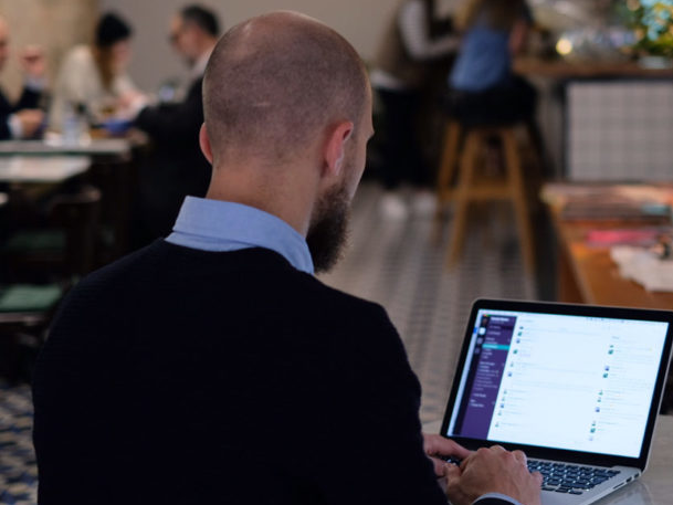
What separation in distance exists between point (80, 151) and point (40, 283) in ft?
2.91

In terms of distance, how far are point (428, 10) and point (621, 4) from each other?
10.5 feet

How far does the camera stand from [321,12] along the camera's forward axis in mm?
11639

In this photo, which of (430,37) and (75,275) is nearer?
(75,275)

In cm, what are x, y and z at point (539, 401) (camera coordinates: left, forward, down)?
(-29, 191, 21)

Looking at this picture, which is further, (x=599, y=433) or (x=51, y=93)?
(x=51, y=93)

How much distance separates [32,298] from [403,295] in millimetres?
2610

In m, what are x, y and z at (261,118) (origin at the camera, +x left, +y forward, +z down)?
(0.08, 1.48, -0.15)

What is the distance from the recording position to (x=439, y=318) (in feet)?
20.8

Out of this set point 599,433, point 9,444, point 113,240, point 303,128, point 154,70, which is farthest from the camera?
point 154,70

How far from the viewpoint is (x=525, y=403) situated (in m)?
1.91

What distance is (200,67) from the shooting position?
6350 millimetres

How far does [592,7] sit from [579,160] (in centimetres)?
126

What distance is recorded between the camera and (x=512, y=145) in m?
7.36

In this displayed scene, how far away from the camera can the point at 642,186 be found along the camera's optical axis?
488 cm

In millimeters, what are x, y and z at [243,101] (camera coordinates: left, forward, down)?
(103, 1484, -168)

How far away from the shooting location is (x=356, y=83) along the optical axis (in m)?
1.51

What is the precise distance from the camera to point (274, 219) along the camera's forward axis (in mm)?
1458

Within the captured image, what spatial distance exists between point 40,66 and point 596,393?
6.15 m

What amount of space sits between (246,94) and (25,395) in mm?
4088

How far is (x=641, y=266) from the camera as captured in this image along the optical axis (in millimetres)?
3222

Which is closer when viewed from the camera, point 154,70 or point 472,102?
point 472,102

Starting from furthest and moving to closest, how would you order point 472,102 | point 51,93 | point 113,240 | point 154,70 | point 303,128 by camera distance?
point 154,70, point 51,93, point 472,102, point 113,240, point 303,128
